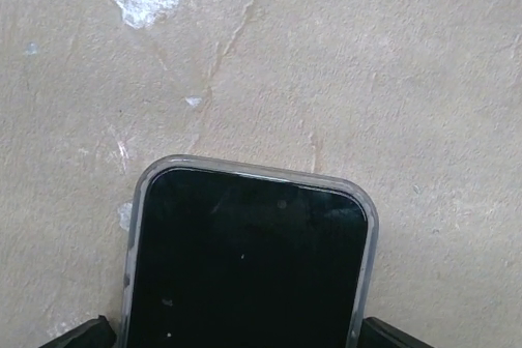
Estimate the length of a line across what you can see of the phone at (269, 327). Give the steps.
Real size ≈ 7.6 cm
Endpoints: (123, 310), (357, 338)
Size in the image = √((357 − 123)² + (338 − 310)²) = 236 px
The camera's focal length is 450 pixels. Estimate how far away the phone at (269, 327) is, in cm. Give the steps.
Distance = focal length × real size ÷ size in the image = 450 × 7.6 ÷ 236 = 14.5 cm
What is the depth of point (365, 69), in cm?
14.4
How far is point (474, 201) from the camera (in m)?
0.15
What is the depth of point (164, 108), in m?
0.15
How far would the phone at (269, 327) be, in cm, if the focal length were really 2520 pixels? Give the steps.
Distance = focal length × real size ÷ size in the image = 2520 × 7.6 ÷ 236 = 81.2 cm
